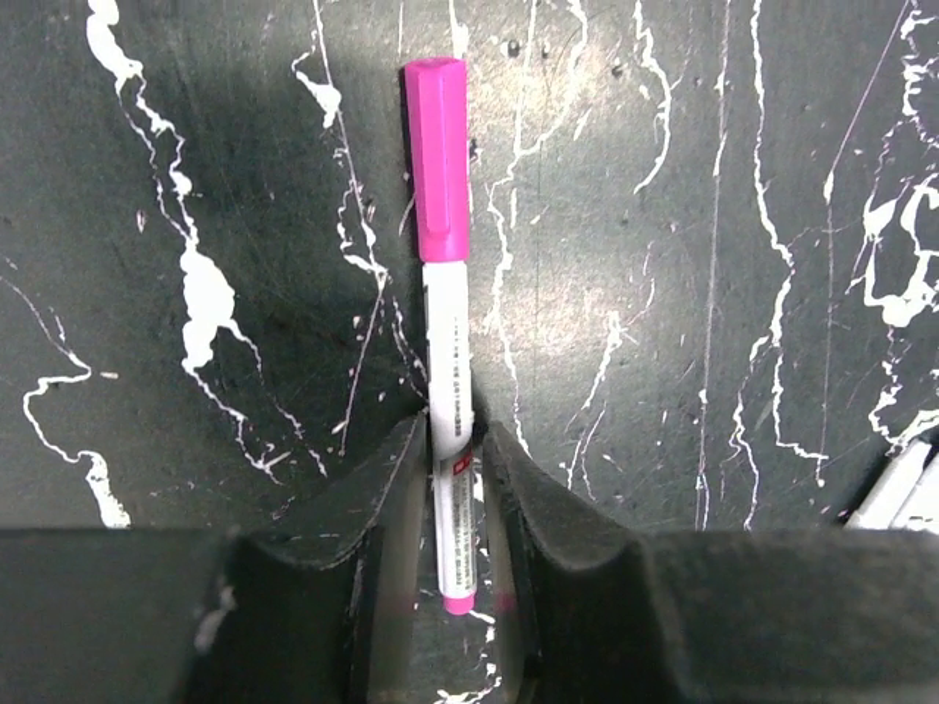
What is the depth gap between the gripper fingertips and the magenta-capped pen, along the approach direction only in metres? About 0.029 m along the axis.
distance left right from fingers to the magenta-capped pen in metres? Probably 0.003 m to the left.
